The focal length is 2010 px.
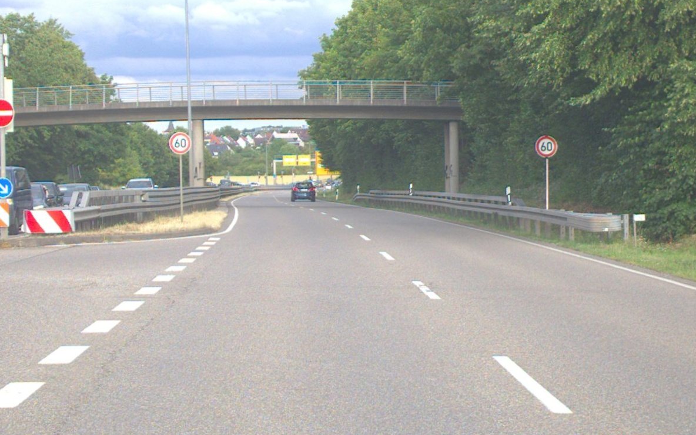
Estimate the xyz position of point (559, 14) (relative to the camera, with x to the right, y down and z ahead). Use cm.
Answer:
(508, -485, 4850)

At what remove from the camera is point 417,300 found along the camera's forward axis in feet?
80.1

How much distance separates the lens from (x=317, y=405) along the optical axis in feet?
43.7

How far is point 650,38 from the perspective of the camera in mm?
47374

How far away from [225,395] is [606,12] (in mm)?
35141

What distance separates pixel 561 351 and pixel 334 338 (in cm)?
226

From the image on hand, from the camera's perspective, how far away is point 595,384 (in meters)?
14.8

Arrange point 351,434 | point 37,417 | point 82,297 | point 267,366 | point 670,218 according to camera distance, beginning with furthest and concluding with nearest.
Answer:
point 670,218 → point 82,297 → point 267,366 → point 37,417 → point 351,434

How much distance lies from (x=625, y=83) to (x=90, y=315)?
2770 cm

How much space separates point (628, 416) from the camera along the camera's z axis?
12865mm

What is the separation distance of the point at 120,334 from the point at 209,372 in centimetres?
368

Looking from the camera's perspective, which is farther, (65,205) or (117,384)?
(65,205)

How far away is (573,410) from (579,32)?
3504cm

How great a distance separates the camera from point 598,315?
22.0 m

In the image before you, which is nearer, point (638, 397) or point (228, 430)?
point (228, 430)

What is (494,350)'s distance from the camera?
17.7m

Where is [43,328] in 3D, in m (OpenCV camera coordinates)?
(-3.02, 1.09, 19.94)

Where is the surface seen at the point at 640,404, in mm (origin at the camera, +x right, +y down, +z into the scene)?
(1968, 1250, 13614)

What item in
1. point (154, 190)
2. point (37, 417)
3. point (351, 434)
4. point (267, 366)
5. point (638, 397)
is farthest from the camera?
point (154, 190)

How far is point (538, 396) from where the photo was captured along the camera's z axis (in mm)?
14062

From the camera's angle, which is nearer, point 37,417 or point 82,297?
point 37,417

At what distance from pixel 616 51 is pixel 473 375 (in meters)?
33.2

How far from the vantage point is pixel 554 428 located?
12.2 metres
